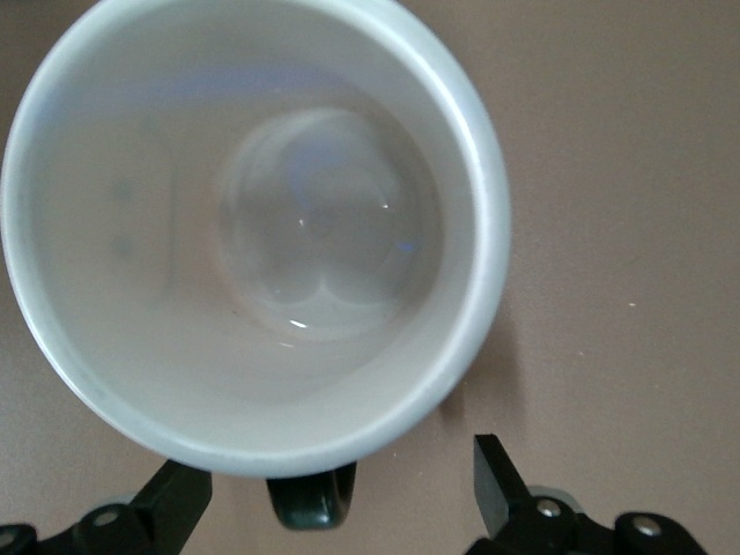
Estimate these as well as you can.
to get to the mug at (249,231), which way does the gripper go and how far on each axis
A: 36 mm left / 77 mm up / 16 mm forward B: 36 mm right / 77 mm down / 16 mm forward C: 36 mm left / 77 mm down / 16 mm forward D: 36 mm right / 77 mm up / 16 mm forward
A: 36 mm left / 77 mm up / 16 mm forward
